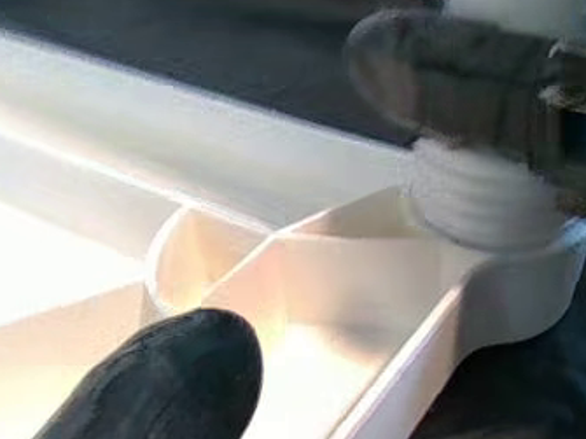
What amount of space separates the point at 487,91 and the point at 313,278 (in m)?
0.08

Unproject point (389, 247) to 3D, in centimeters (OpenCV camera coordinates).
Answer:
(2.6, 0.8, 19.7)

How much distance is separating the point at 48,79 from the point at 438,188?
179 mm

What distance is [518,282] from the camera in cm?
19.1

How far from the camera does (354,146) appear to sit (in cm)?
22.7

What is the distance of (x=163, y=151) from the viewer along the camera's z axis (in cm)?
27.3

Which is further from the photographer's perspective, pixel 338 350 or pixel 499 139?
pixel 338 350

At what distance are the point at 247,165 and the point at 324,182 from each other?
30 millimetres

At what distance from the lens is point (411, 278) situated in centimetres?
20.1

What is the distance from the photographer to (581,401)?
0.614 feet

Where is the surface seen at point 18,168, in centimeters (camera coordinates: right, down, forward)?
(-9.2, -1.6, 26.3)

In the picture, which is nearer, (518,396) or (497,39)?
(497,39)

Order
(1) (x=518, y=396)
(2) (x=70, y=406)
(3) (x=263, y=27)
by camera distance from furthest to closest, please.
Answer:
1. (3) (x=263, y=27)
2. (1) (x=518, y=396)
3. (2) (x=70, y=406)

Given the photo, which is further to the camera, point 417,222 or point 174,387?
point 417,222

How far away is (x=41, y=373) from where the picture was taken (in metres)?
0.18

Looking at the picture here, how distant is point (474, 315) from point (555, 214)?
37 millimetres

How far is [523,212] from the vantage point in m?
0.18

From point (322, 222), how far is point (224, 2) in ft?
0.82

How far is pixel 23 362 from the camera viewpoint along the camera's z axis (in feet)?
0.60

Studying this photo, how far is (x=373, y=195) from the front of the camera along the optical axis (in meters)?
0.21

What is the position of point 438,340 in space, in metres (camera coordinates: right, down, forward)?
(0.037, 0.031, 0.178)

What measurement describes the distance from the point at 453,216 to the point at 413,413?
5.3cm

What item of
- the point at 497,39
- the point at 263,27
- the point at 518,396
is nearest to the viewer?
the point at 497,39
